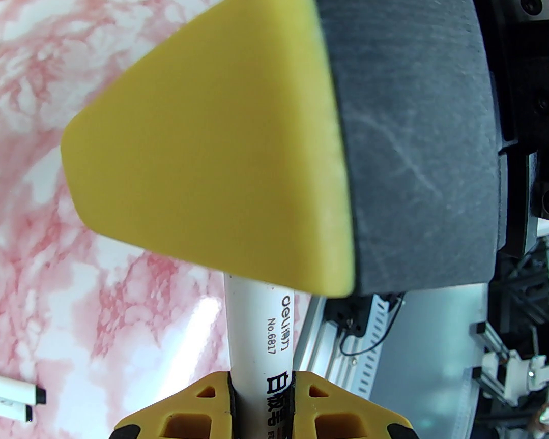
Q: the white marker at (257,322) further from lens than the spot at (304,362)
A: no
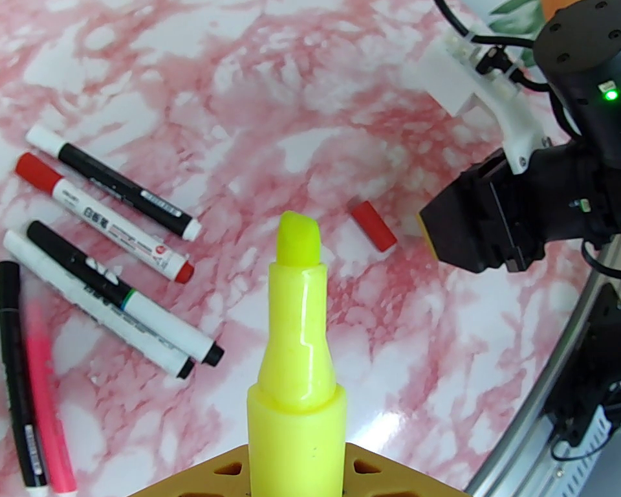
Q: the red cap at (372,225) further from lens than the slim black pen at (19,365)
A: yes
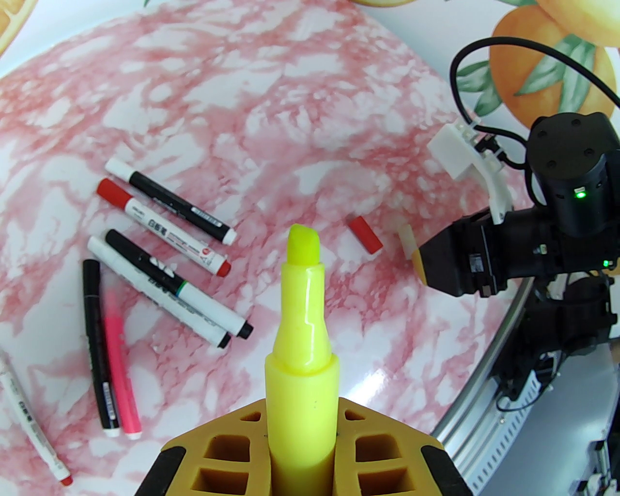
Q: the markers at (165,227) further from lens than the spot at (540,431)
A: no
